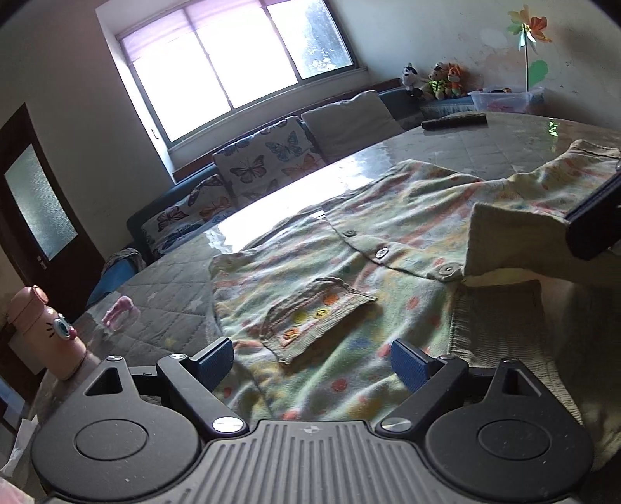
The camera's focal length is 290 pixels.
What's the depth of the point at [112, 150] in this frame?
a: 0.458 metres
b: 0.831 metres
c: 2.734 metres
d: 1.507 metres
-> d
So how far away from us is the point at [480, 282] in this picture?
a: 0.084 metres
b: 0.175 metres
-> b
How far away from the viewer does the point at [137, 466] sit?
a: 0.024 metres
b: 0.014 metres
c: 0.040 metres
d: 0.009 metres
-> c
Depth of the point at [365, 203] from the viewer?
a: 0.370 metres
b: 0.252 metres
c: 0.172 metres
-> a
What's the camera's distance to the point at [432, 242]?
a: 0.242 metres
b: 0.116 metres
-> a
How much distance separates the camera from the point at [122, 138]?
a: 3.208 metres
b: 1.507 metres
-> b
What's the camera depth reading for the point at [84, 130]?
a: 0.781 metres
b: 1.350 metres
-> b
